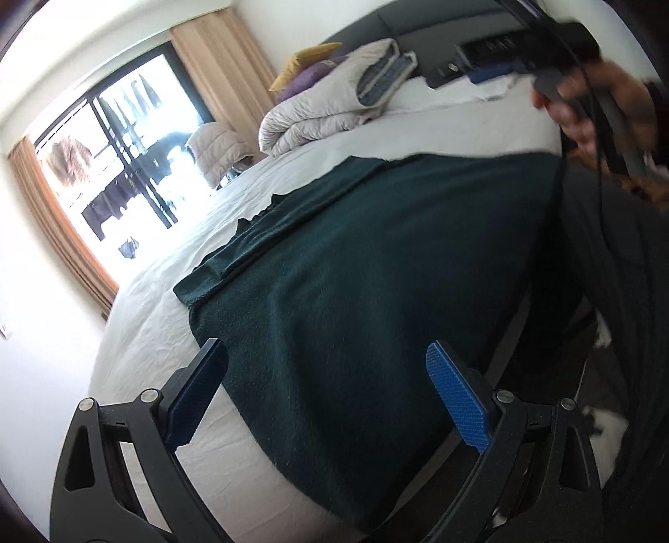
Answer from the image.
**Question:** How much further away from here is the point at (x=385, y=176) than the point at (x=226, y=324)?
[A] 67 mm [B] 628 mm [C] 141 mm [D] 297 mm
**Answer:** [C]

**Question:** How much distance separates the camera from the point at (x=158, y=95)?
[A] 4182 mm [B] 2124 mm
**Answer:** [B]

**Question:** Judging from the image, how far is the point at (x=226, y=324) from the point at (x=312, y=472)?
[A] 207 mm [B] 101 mm [C] 49 mm [D] 425 mm
**Answer:** [A]

**Question:** What's the distance from my viewpoint to the point at (x=406, y=361)?
[A] 346 mm [B] 723 mm [C] 1512 mm [D] 166 mm
**Answer:** [D]

**Question:** How far into the scene is the point at (x=312, y=472), counting from the camera?
[A] 73 mm [B] 412 mm [C] 232 mm [D] 130 mm
**Answer:** [D]

